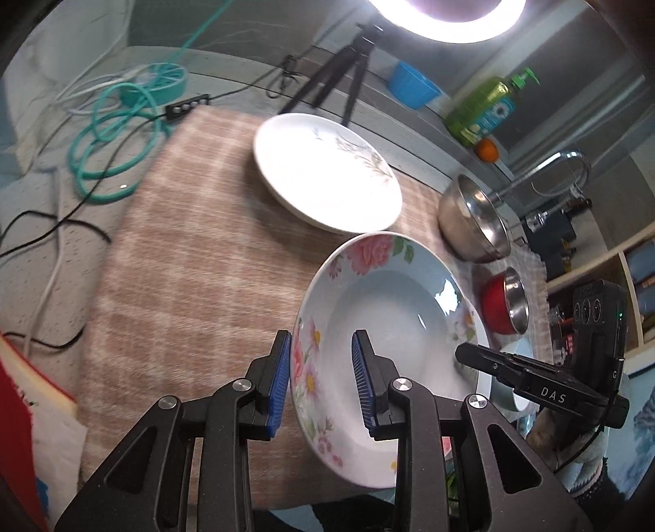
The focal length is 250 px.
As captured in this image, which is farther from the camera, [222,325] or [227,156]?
[227,156]

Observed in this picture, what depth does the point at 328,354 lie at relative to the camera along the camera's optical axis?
5.61 inches

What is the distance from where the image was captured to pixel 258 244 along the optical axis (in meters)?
0.212

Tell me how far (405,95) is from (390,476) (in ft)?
1.873

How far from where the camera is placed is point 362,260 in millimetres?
164

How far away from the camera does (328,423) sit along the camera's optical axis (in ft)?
0.390

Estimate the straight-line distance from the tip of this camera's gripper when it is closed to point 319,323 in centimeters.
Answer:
1.0

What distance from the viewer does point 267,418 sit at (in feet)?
0.223

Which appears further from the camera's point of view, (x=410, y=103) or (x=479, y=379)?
(x=410, y=103)

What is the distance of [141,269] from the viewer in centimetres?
15.9

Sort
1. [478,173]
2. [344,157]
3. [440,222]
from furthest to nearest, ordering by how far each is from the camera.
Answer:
[478,173] > [440,222] > [344,157]

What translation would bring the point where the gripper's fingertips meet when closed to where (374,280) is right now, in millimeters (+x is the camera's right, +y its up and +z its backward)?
(37, 28, -46)

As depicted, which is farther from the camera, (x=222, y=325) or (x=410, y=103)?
(x=410, y=103)

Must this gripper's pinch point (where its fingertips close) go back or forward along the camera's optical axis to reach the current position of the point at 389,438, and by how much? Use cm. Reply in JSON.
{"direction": "back", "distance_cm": 6.3}

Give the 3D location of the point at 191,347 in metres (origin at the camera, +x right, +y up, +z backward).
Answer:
(-0.095, -0.055, -0.159)

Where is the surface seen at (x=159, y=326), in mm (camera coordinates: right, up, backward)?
(-119, -40, -152)

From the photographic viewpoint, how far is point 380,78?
16.82 inches

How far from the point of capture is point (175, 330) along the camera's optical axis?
15.8cm

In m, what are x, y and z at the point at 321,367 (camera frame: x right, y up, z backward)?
(-0.001, -0.054, -0.134)

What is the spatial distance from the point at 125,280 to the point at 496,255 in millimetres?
421

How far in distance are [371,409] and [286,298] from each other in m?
0.145

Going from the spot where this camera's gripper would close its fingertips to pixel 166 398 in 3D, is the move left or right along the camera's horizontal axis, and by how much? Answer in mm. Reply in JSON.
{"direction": "left", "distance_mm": 53}

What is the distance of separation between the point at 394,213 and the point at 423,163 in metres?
0.336

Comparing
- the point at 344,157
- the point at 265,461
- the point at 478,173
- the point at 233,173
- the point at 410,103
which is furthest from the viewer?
the point at 478,173

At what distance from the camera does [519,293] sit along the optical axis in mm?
342

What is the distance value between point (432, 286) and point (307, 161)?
200 millimetres

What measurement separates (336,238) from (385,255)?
0.279 feet
